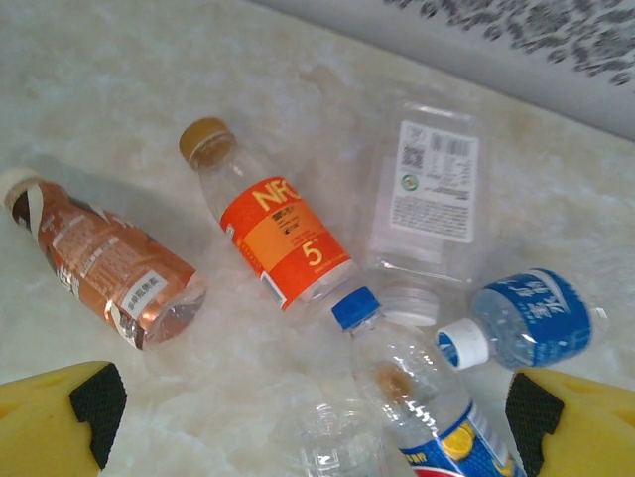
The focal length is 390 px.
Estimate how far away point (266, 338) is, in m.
0.285
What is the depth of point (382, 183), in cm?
27.2
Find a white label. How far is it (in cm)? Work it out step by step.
Position in the image: (433, 203)
Edges: (395, 177), (476, 186)
Apparent span = √((476 − 395)² + (186 − 177)²) = 81 px
True span ≈ 6.0 cm
Distance from the camera = focal length × true span ÷ apparent span = 390 × 6.0 ÷ 81 = 28.9 cm
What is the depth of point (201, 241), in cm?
30.0
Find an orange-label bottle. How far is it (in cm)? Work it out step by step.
Position in the image: (285, 242)
Edges: (246, 191), (315, 282)
Apparent span = √((315 − 246)² + (282 − 191)²) = 114 px
True span ≈ 7.4 cm
Distance from the camera = focal length × true span ÷ apparent span = 390 × 7.4 ÷ 114 = 25.3 cm
